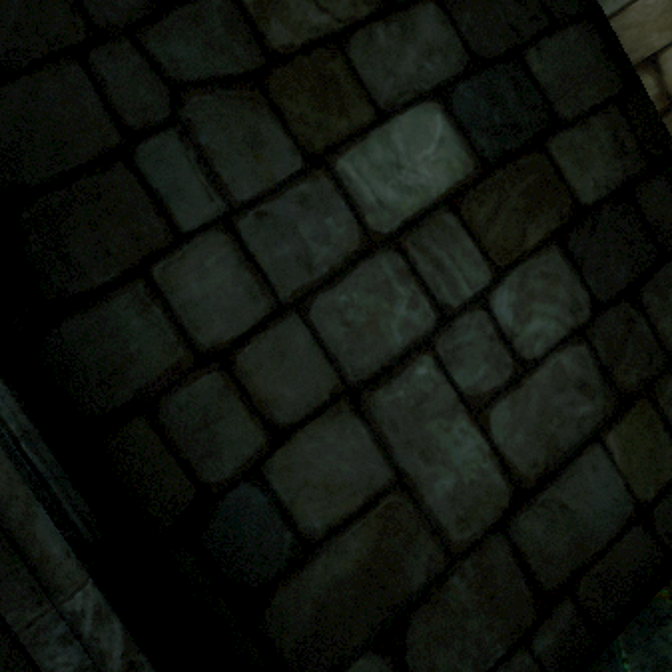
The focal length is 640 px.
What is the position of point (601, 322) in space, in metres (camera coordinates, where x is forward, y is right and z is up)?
(2.79, 1.03, 0.05)

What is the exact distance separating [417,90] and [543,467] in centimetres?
150

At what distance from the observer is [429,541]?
2.31 meters

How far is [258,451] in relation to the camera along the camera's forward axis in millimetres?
2057

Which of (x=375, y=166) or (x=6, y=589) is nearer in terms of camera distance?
(x=6, y=589)

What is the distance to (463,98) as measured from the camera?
2.63m

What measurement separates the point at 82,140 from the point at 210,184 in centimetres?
43

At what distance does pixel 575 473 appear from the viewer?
103 inches

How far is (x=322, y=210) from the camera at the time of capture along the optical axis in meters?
2.28

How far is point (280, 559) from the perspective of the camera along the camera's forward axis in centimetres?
205

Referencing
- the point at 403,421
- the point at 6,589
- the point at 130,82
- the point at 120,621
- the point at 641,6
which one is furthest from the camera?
the point at 641,6

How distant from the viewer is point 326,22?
2.41m

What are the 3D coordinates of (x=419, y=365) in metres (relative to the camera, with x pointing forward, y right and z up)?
(2.38, 0.28, -0.11)

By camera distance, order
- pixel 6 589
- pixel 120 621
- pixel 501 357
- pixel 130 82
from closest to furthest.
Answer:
1. pixel 6 589
2. pixel 120 621
3. pixel 130 82
4. pixel 501 357

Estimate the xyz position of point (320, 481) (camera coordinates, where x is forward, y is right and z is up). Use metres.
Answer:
(2.14, -0.06, -0.49)

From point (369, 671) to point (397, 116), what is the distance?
196cm

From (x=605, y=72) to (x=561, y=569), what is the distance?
2034 millimetres

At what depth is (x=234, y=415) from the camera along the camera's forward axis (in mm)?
2034

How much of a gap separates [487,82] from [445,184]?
1.58 feet

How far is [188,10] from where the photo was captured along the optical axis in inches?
85.1

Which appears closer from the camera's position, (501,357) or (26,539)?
(26,539)

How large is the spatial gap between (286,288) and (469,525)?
42.5 inches

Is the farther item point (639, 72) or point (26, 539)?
point (639, 72)
